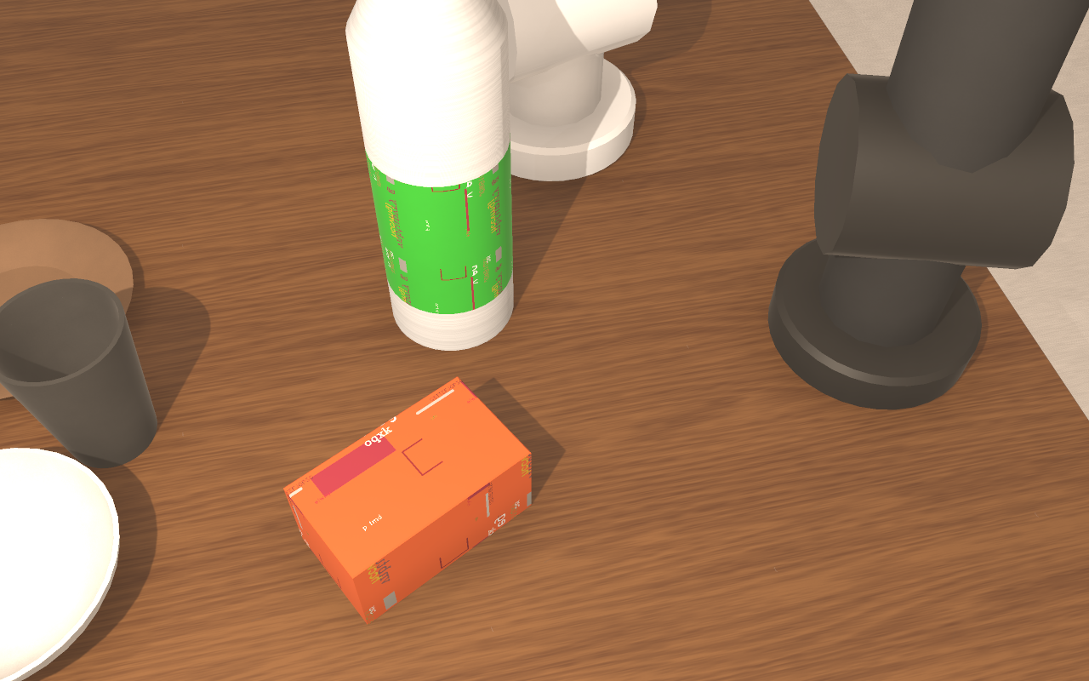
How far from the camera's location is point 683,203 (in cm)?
79.3

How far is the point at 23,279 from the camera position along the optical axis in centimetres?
73.1

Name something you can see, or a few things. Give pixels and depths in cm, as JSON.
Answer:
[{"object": "box", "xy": [412, 497], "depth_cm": 55.6}]

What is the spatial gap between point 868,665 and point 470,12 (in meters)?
0.419

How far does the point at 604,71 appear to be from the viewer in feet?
2.755

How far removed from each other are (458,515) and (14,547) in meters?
0.273

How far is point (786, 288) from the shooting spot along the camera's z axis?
2.271 ft

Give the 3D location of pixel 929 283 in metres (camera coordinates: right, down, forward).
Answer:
(0.236, -0.035, 0.614)

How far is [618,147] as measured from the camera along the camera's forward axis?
31.81 inches

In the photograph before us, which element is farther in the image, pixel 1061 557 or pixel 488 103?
pixel 1061 557

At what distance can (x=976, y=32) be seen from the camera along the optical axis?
488 mm

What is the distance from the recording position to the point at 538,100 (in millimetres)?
777

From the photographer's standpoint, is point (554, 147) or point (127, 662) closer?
point (127, 662)

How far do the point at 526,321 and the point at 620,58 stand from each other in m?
0.319

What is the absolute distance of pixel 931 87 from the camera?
0.520m

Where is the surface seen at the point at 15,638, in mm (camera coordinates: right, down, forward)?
(-299, 168, 565)

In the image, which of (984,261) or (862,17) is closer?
(984,261)

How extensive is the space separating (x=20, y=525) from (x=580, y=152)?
0.467 metres
